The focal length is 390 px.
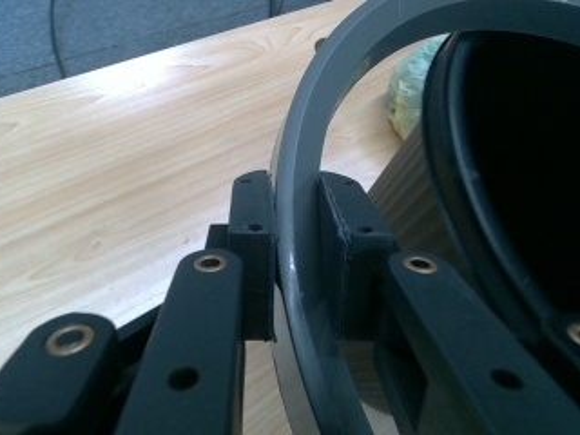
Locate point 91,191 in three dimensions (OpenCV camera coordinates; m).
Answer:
(-0.199, -0.026, 0.384)

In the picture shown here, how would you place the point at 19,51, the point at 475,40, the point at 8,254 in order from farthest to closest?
1. the point at 19,51
2. the point at 8,254
3. the point at 475,40

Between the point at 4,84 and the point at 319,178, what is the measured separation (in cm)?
135.3

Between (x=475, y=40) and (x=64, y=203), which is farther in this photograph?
(x=64, y=203)

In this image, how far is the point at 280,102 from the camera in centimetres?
48.9

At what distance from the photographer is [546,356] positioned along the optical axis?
0.065 metres

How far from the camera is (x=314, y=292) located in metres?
0.092

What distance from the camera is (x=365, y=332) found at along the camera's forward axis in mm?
88

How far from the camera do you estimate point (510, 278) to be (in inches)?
4.55

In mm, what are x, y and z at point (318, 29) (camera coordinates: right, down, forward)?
(39, -268, 562)

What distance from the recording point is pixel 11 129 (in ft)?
1.281

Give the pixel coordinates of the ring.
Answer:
(309, 136)

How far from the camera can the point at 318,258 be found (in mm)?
97

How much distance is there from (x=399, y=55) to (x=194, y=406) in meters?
0.614

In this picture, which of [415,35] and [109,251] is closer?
[415,35]

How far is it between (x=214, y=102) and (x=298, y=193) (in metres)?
0.398

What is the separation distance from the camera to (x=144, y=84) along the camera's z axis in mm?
452

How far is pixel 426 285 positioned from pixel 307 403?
3.6cm
